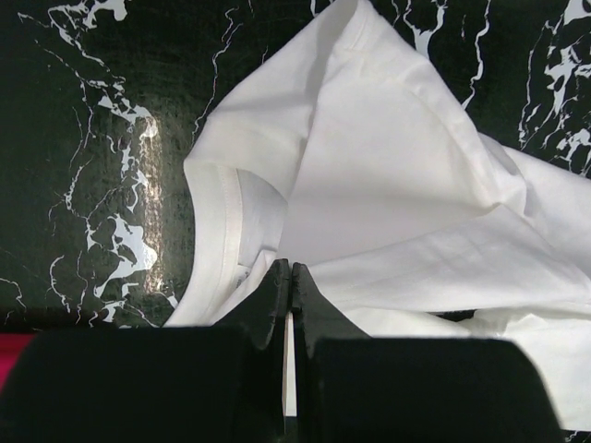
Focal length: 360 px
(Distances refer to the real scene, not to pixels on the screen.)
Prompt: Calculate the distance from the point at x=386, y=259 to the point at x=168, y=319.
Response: 151 mm

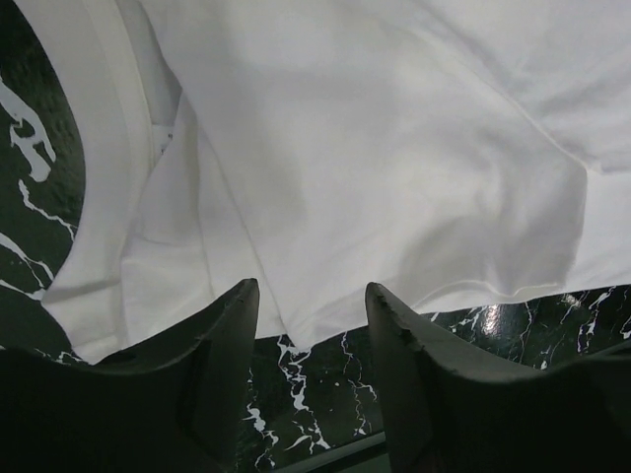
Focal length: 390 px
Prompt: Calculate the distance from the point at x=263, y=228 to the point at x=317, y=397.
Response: 166 mm

